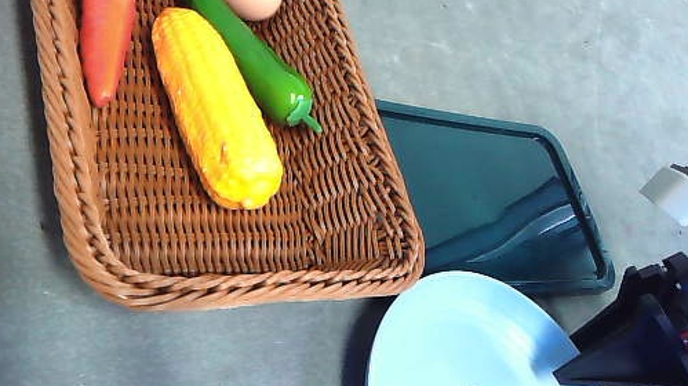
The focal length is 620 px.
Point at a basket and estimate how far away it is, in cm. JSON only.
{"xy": [152, 243], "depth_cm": 33.4}
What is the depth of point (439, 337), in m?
0.414
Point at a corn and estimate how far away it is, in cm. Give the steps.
Location: (232, 146)
Edges: (178, 123), (248, 91)
Apparent size = sqrt((248 - 178)^2 + (123 - 91)^2) = 77 px
Actual size ≈ 4.3 cm
Distance from the camera = focal length * actual size / apparent size = 620 * 4.3 / 77 = 34.6 cm
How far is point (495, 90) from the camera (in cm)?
59.2
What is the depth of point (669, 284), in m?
0.387
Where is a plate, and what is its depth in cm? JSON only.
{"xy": [461, 332], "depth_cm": 42.7}
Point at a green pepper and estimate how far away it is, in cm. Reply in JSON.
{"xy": [283, 94], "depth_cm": 38.2}
